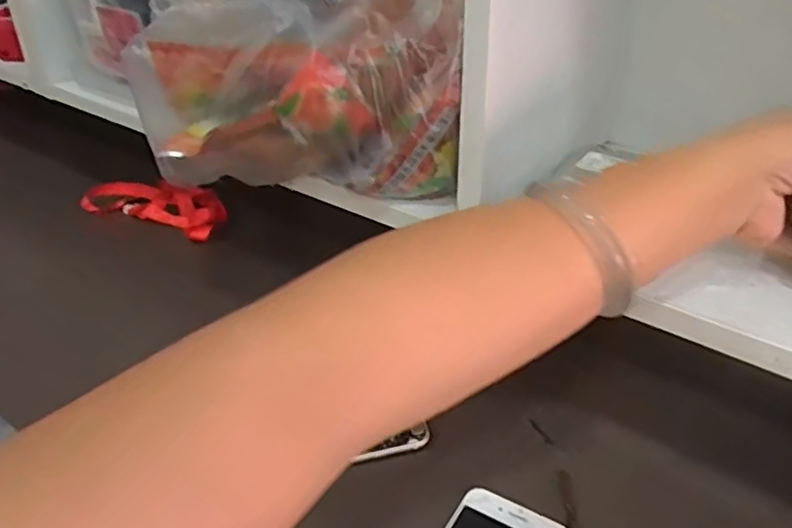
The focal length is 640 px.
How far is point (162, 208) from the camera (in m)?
0.661
